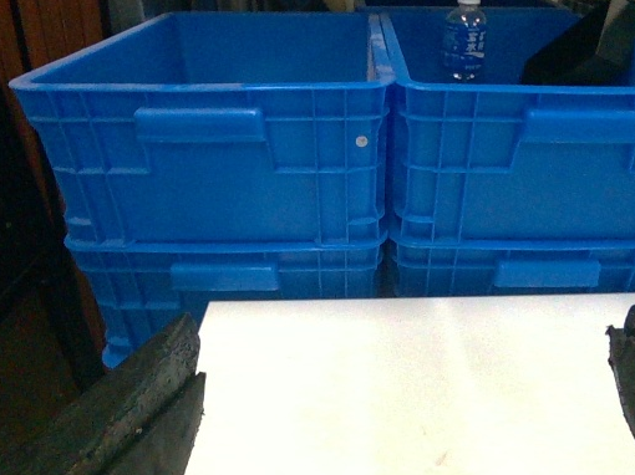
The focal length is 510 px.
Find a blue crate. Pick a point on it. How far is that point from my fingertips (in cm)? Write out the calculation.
Where the fingertips would meet: at (410, 333), depth ≈ 10.0 cm
Blue crate: at (201, 127), depth ≈ 40.0 cm
Forward = object depth - fingertip depth = 40.0 - 10.0 = 30.0 cm
Right of the fingertips ≈ -14.0 cm
Down from the fingertips ≈ -9.6 cm
Total distance = sqrt(forward^2 + right^2 + down^2) = sqrt(30.0^2 + (-14.0)^2 + (-9.6)^2) = 34.5 cm
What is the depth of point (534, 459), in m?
0.346
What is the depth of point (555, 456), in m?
0.348
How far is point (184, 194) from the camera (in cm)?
44.6
